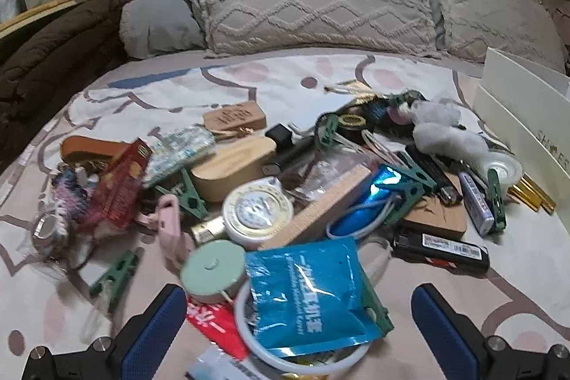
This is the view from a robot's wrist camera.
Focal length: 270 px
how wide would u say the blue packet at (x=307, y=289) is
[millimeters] I'd put it at 57 mm.
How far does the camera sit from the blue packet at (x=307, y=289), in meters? Around 0.137 m.
